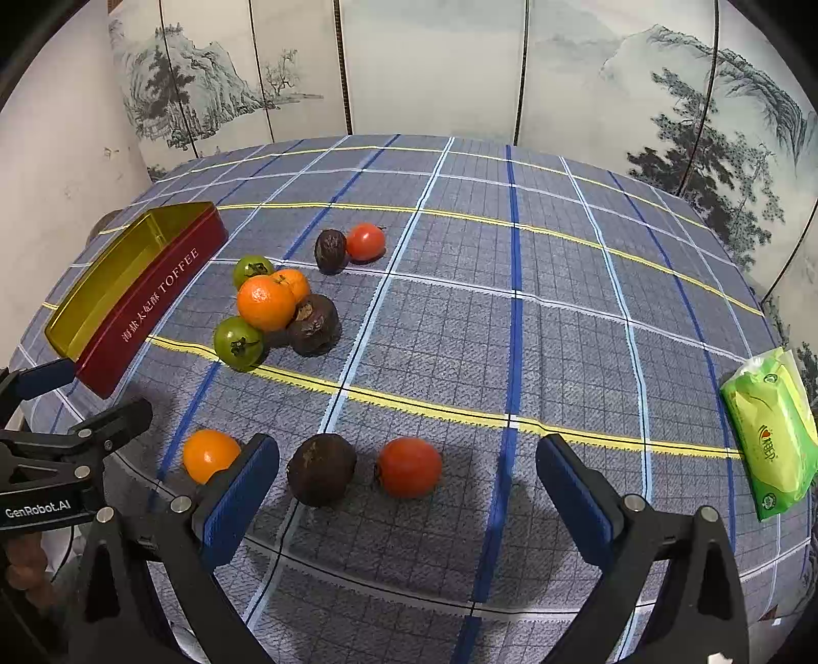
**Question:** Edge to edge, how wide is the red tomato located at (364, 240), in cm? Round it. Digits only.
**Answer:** 3

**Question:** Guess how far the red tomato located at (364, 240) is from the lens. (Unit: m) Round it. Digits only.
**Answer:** 0.25

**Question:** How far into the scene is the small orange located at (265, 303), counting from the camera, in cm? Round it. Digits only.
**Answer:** 17

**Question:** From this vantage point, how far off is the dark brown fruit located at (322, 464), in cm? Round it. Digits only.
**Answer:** 14

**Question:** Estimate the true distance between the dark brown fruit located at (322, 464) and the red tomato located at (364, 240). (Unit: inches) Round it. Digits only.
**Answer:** 7

